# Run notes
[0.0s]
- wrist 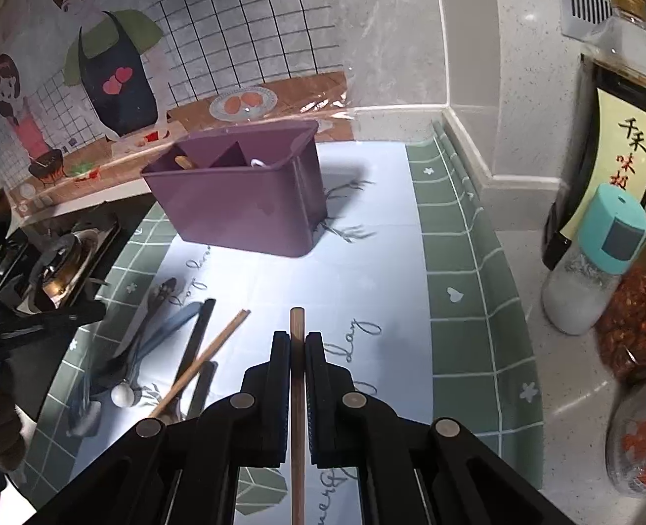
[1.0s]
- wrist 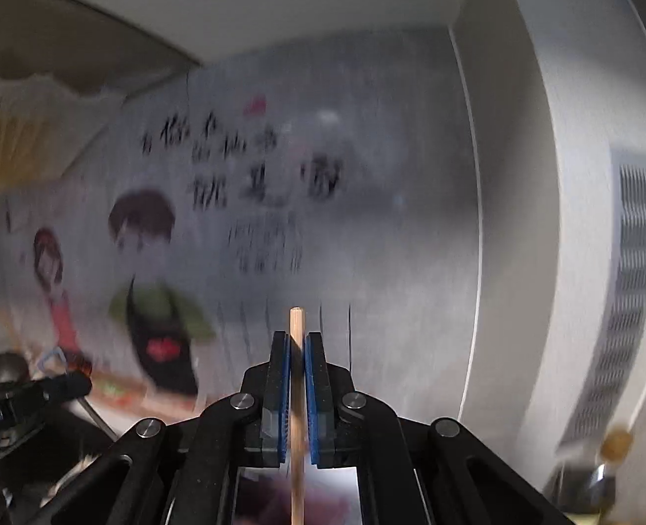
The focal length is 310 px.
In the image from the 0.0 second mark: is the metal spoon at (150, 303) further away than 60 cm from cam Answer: no
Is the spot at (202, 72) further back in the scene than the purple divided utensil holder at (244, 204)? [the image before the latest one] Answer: yes
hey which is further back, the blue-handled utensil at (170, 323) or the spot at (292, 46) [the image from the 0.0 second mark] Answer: spot at (292, 46)
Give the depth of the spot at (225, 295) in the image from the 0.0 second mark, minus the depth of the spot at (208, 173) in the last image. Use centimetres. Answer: -12.9
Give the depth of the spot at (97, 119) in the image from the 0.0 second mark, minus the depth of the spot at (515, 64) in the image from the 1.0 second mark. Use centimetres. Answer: 25.5
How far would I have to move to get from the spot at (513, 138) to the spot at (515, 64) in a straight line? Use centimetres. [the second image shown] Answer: 7.2
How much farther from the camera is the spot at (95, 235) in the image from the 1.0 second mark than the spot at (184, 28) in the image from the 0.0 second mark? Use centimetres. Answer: 16.3
